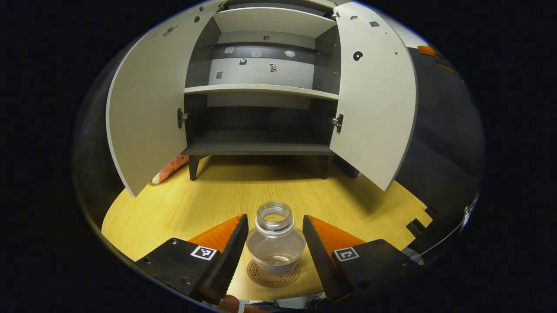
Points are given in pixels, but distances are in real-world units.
Question: Between the spot at (x=374, y=235) and the spot at (x=345, y=94), what's the distance?
Answer: 17.1 inches.

Question: For this image, determine the depth of the spot at (x=295, y=198).
Answer: 15.1 inches.

Question: Are the camera and the spot at (x=348, y=86) less than 8 inches apart? (yes/no)
Answer: No.

Question: If you measured from the camera, would the spot at (x=280, y=126) or the spot at (x=305, y=208) be closer?
Answer: The spot at (x=305, y=208).

Question: Which is further off, the spot at (x=374, y=235) or the spot at (x=307, y=142)?
Answer: The spot at (x=307, y=142).

Question: how far between the spot at (x=307, y=142) and the spot at (x=280, y=126)
Answer: 8.0 inches.

Question: How far into the scene is the spot at (x=345, y=94), counting from the camera?
Answer: 12.2 inches.

Question: How far from the spot at (x=295, y=198) is the spot at (x=348, y=86)?
Answer: 15.3 inches.

